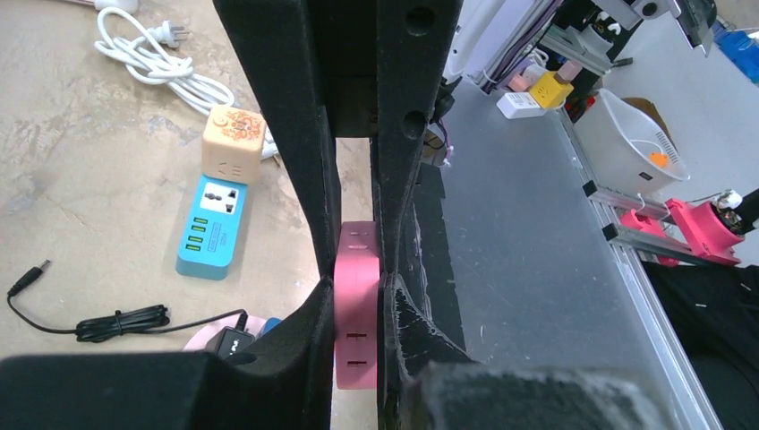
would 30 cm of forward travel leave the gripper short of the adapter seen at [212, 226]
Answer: nope
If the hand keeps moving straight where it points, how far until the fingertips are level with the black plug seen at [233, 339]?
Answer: Around 1.7 in to go.
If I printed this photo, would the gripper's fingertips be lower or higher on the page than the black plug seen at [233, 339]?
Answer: In the photo, the gripper's fingertips appear higher than the black plug seen at [233, 339].
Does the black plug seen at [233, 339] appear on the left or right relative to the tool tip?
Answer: Going by the photo, left.
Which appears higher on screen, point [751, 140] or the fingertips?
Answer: Point [751, 140] is higher in the image.
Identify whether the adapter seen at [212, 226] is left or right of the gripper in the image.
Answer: Confirmed: left.
